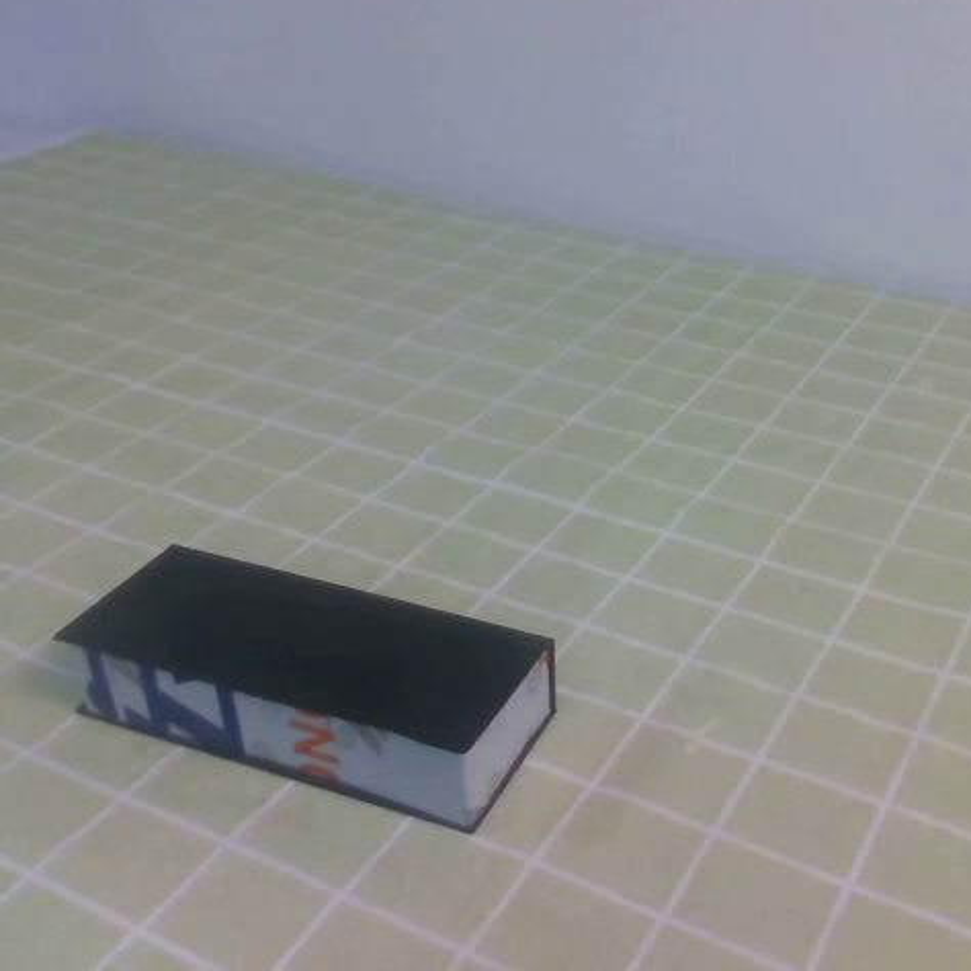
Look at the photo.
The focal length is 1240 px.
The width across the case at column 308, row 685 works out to 73 millimetres.
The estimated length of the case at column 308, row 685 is 174 millimetres.
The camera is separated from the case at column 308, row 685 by 438 millimetres.
